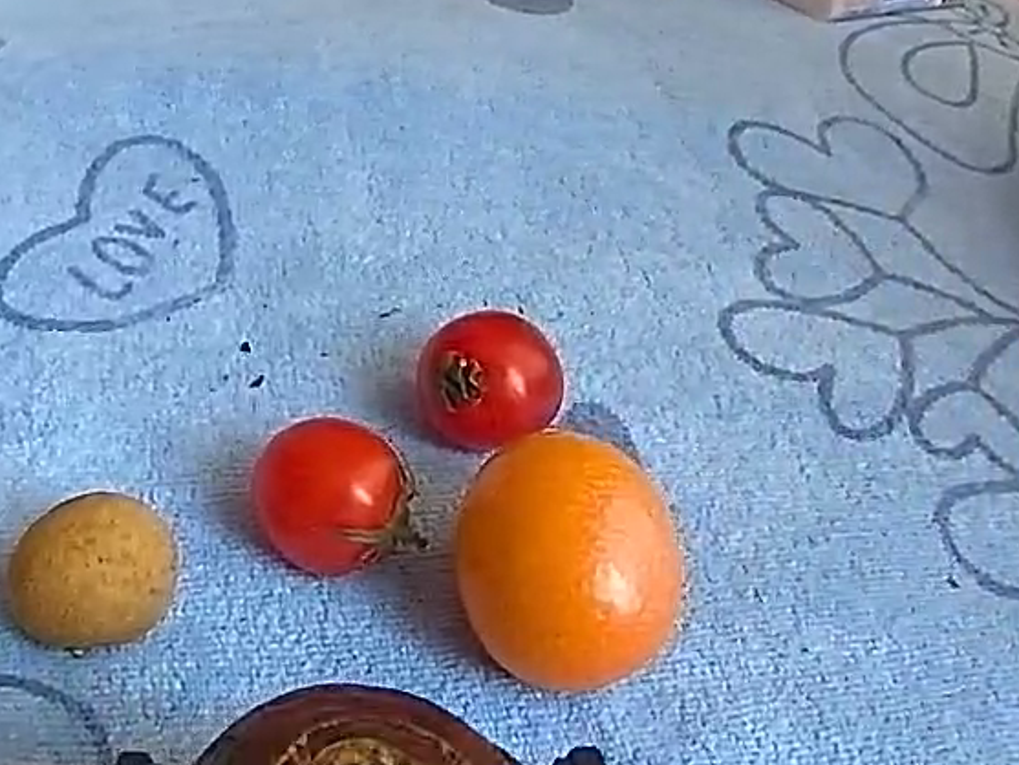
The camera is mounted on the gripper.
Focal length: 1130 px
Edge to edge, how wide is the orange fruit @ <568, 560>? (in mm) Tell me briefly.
The orange fruit @ <568, 560> has a width of 36 millimetres.
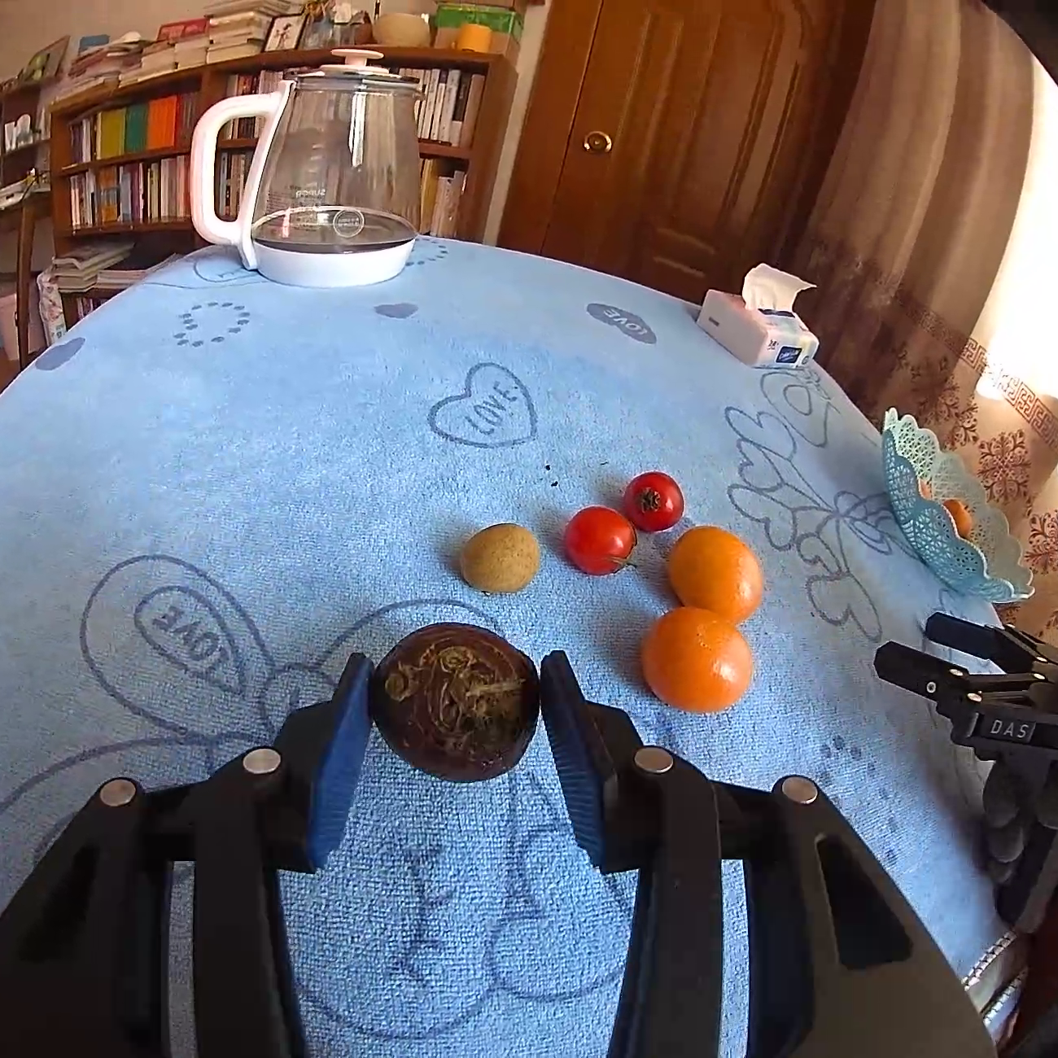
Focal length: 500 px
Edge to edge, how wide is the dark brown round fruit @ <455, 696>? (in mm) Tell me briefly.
The dark brown round fruit @ <455, 696> has a width of 40 millimetres.
